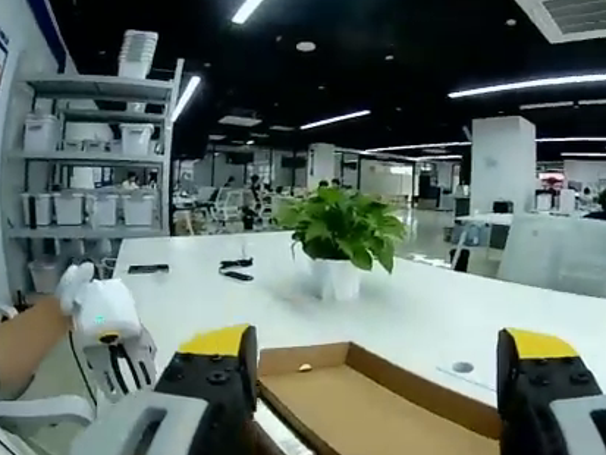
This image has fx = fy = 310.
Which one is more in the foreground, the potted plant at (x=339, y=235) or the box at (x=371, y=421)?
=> box
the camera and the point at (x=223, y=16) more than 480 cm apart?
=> nope
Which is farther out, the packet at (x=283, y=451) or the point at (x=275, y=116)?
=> point at (x=275, y=116)
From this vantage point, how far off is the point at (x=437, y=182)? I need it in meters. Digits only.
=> 5.112
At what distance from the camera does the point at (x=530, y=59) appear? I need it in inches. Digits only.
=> 90.0
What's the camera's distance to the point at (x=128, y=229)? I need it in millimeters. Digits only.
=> 2114
